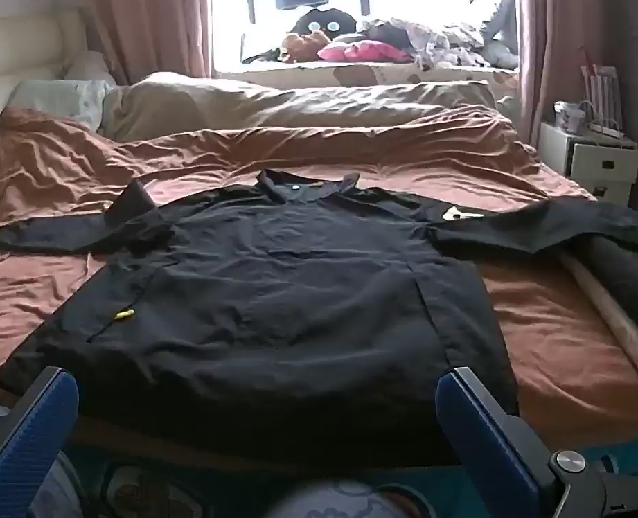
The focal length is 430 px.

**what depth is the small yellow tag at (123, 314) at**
The depth is 421 millimeters.

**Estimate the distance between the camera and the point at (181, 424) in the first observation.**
337 millimeters.

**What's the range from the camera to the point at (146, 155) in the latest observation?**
1219 millimeters, roughly.

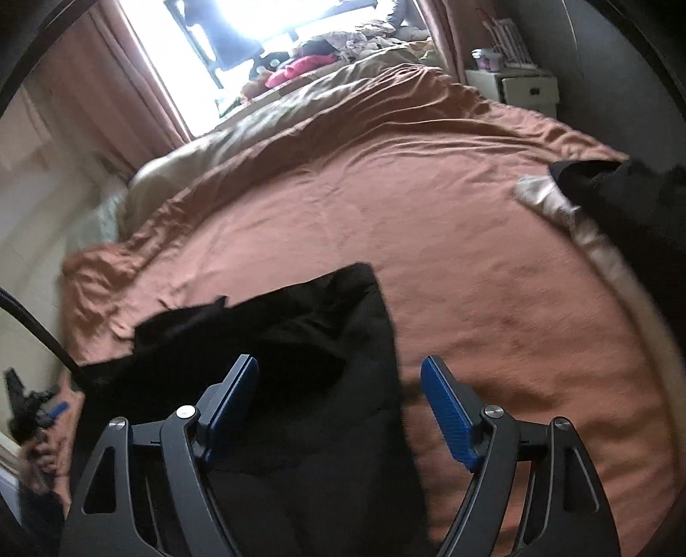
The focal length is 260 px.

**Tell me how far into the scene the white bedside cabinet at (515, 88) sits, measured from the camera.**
729 millimeters.

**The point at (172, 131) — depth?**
The point at (172, 131) sits about 1060 millimeters away.

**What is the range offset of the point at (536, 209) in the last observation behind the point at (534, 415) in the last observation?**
150 millimeters, approximately.

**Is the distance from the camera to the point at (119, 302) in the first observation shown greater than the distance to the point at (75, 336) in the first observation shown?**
Yep.

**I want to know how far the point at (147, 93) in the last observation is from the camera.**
Somewhere near 852 millimeters.

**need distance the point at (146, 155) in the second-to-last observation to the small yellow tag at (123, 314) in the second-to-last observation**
Roughly 933 millimeters.

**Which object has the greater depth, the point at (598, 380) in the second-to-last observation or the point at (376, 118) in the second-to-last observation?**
the point at (376, 118) in the second-to-last observation

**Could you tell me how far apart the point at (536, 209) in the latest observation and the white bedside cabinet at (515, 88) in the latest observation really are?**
Looks like 922 millimeters.

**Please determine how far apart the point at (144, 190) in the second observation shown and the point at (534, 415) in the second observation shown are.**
I'd say 1355 millimeters.

